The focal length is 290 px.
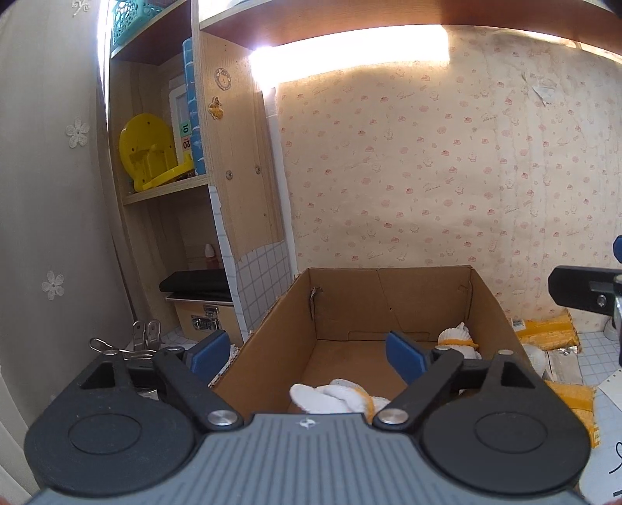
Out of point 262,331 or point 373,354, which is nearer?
point 262,331

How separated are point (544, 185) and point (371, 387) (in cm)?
33.6

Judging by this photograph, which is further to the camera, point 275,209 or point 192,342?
point 192,342

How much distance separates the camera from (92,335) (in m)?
0.323

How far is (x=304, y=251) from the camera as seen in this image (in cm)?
42.9

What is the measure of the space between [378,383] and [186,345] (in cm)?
30.6

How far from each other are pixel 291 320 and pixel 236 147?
212 millimetres

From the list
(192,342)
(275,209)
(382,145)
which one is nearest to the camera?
(382,145)

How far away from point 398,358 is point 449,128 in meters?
0.298

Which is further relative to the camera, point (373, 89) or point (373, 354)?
point (373, 354)

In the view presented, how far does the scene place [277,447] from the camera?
50mm

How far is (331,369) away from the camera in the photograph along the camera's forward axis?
1.169ft

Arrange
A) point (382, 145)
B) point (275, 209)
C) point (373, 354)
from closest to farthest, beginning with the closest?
point (382, 145)
point (373, 354)
point (275, 209)

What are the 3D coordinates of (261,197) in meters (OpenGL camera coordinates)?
(-0.060, 0.087, -0.371)

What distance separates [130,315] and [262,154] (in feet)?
1.082

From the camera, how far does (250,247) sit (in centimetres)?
35.1

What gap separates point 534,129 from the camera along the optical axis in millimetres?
243

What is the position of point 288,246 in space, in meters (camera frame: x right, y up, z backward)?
(-0.029, 0.026, -0.437)

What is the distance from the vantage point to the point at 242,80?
0.316m

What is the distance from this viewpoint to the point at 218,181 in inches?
11.55

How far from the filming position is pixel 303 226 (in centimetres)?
41.4

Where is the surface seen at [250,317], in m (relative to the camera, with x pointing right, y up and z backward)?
(-0.070, -0.068, -0.350)

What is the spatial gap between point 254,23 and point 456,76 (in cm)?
24.7
